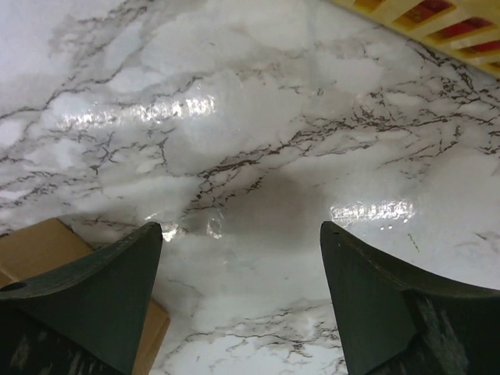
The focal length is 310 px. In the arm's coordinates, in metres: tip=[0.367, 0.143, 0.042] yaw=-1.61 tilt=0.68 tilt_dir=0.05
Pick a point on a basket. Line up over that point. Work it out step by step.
Basket: at (440, 25)
Going straight down, the gripper lands at: (244, 214)
Offset right in the image ≈ 0.077 m
Offset up in the image ≈ 0.084 m
Image right, in the arm's axes = (cos(yaw), sin(yaw)) = (cos(-1.61), sin(-1.61)) = (-0.039, -0.999)
Image up, in the arm's axes = (-sin(yaw), cos(yaw)) = (0.999, -0.039)
Move = offset right · image right + offset up · image up = 0.077 · (-0.039, -0.999) + 0.084 · (0.999, -0.039) = (0.081, -0.080) m
Goal = tip + move = (0.367, 0.143) + (0.081, -0.080) = (0.448, 0.063) m
Length of the move = √(0.081² + (-0.080)²) = 0.114 m
Lined up to begin with (within 0.02 m)? 0.114 ≥ 0.02, so no
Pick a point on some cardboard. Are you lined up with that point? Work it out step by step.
Cardboard: at (37, 249)
Going straight down, the gripper lands at: (244, 214)
Offset right in the image ≈ -0.102 m
Offset up in the image ≈ -0.010 m
Image right, in the arm's axes = (cos(yaw), sin(yaw)) = (cos(-1.61), sin(-1.61)) = (-0.039, -0.999)
Image up, in the arm's axes = (-sin(yaw), cos(yaw)) = (0.999, -0.039)
Move = offset right · image right + offset up · image up = -0.102 · (-0.039, -0.999) + (-0.010) · (0.999, -0.039) = (-0.006, 0.102) m
Goal = tip + move = (0.367, 0.143) + (-0.006, 0.102) = (0.361, 0.245) m
Length of the move = √((-0.006)² + 0.102²) = 0.102 m
Lined up (within 0.02 m)? 0.102 ≥ 0.02, so no
